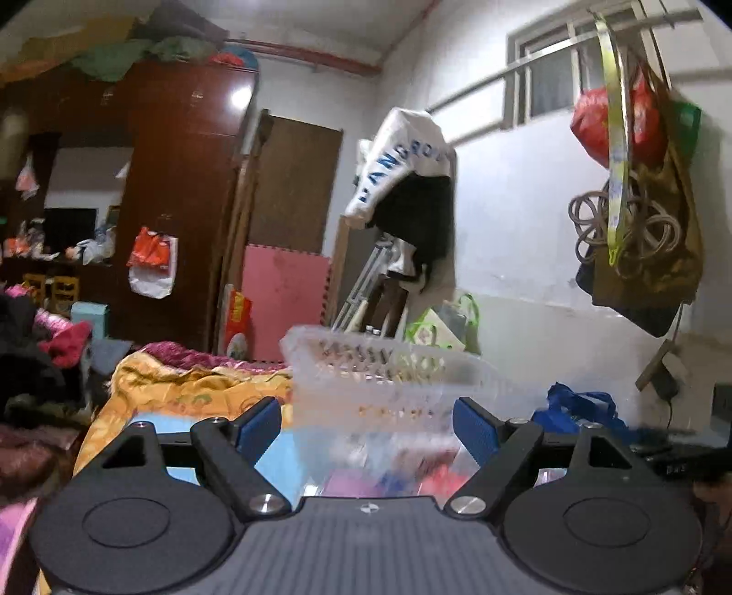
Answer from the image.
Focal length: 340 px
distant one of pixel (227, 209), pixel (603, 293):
pixel (227, 209)
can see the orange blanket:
true
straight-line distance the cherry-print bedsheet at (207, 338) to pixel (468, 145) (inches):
not in view
